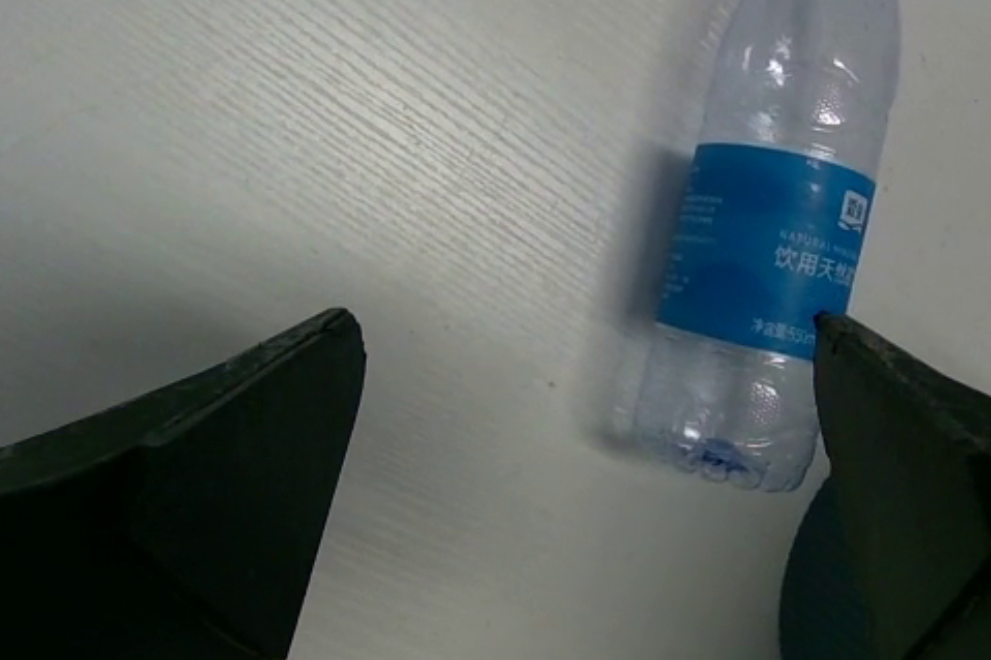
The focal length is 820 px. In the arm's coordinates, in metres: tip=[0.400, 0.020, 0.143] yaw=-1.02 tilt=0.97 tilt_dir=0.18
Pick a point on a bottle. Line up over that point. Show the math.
Bottle: pixel (778, 199)
Going straight down, the gripper lands at: (412, 288)
Error right in the image ~ 0.100 m
Error up in the image ~ 0.029 m
Image right, in the arm's axes = (cos(yaw), sin(yaw)) = (cos(-1.02), sin(-1.02)) = (0.523, -0.852)
Image up, in the arm's axes = (-sin(yaw), cos(yaw)) = (0.852, 0.523)
Move = error right * image right + error up * image up = 0.100 * (0.523, -0.852) + 0.029 * (0.852, 0.523) = (0.077, -0.070) m
Target = tip + move = (0.400, 0.020) + (0.077, -0.070) = (0.477, -0.050) m
Length of the move = sqrt(0.077**2 + (-0.070)**2) = 0.104 m
Lined up before moving (within 0.02 m)? 0.104 >= 0.02, so no
